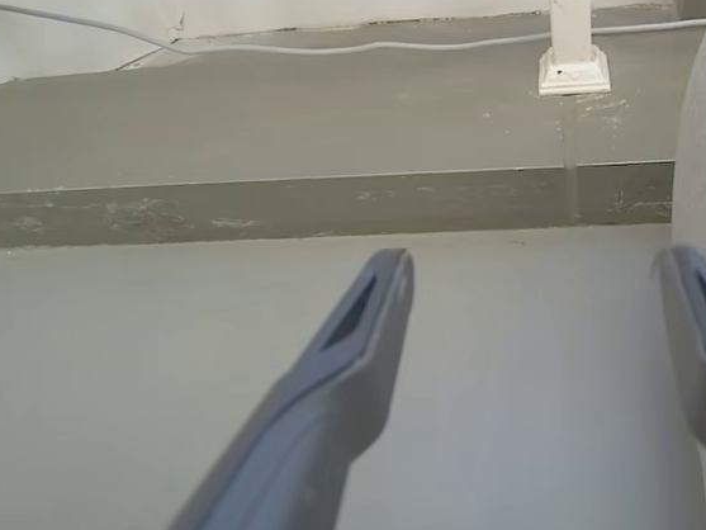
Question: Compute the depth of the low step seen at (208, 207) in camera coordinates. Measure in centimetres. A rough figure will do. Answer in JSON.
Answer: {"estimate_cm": 64}

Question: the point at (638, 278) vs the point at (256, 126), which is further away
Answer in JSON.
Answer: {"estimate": "point at (256, 126)"}

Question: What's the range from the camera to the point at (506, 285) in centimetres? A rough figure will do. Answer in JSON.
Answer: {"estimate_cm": 53}

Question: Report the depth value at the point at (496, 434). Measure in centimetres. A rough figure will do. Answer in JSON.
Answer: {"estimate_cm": 44}

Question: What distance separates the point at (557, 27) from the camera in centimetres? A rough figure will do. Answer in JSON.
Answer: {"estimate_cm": 55}

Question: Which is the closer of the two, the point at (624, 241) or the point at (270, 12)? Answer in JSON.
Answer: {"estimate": "point at (624, 241)"}

